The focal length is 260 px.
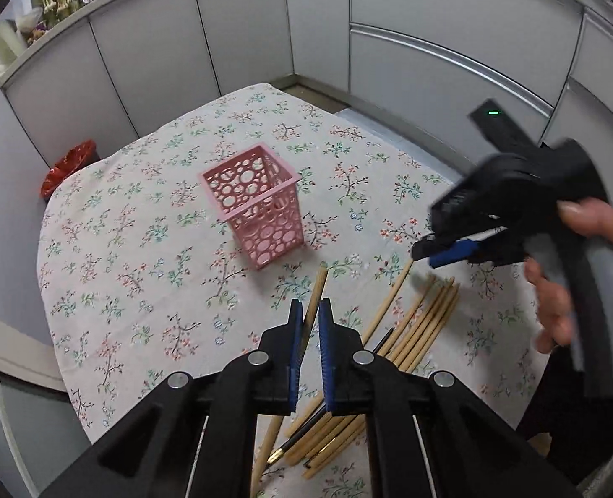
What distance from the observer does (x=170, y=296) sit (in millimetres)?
272

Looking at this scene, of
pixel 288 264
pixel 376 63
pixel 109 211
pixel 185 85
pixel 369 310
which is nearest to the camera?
pixel 369 310

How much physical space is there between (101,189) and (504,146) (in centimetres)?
59.6

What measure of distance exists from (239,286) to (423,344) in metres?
0.200

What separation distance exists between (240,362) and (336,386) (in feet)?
0.104

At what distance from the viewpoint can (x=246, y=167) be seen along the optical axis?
25.7 centimetres

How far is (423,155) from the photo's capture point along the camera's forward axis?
0.824 m

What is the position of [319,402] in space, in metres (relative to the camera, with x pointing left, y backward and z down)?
(-0.011, -0.206, 0.140)

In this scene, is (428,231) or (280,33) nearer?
(428,231)

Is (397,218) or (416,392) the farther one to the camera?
(397,218)

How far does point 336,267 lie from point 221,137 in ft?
1.064

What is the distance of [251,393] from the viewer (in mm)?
66

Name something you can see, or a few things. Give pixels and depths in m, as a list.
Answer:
- chopsticks (420, 327): 0.230 m
- pink basket (256, 202): 0.203 m

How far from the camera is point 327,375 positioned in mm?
75

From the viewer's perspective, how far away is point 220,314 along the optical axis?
258 mm

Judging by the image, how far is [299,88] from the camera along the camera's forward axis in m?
1.141

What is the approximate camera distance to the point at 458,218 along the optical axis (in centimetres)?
15.0

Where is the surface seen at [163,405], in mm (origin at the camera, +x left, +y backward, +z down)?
(39, -52, 42)
